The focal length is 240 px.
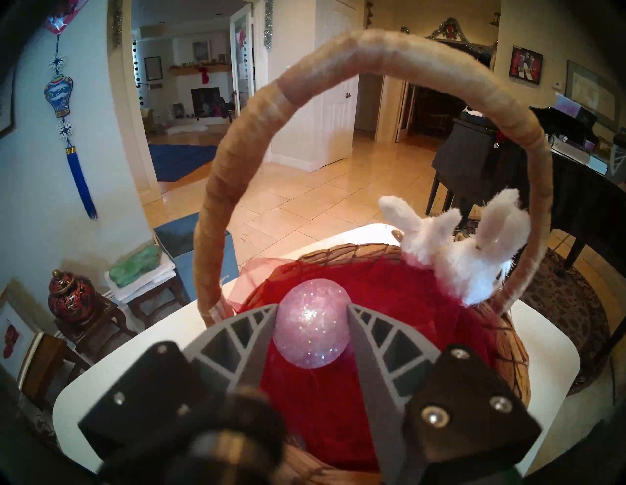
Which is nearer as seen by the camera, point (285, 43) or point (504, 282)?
point (504, 282)

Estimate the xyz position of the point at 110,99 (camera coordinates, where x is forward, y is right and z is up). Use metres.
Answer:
(0.831, -0.881, 0.629)

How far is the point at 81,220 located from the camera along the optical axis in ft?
2.950

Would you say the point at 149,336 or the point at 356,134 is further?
the point at 356,134

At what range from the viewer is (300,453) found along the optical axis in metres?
0.109

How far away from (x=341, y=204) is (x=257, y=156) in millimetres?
2323

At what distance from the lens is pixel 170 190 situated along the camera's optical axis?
2.534m

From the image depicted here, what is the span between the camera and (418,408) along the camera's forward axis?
0.177 feet

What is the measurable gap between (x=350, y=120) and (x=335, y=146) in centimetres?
49.7

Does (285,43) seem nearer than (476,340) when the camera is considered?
No

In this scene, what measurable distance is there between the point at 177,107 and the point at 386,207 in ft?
19.324

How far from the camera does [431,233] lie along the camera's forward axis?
0.644 ft

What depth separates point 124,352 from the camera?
0.263 m

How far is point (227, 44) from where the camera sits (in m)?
3.811

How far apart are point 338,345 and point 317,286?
32mm

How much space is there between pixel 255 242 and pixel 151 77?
502.7 centimetres

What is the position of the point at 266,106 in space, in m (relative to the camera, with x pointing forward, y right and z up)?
(0.070, -0.014, 0.042)

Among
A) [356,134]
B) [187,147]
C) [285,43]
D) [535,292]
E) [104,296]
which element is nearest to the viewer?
[104,296]

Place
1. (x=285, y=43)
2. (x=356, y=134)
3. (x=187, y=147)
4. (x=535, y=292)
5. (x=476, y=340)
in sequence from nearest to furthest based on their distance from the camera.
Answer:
1. (x=476, y=340)
2. (x=535, y=292)
3. (x=285, y=43)
4. (x=187, y=147)
5. (x=356, y=134)

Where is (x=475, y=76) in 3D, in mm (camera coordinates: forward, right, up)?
(67, 54, 56)

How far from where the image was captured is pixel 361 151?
392.9 cm

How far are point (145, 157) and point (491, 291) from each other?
108.90 inches

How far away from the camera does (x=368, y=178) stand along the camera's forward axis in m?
2.934
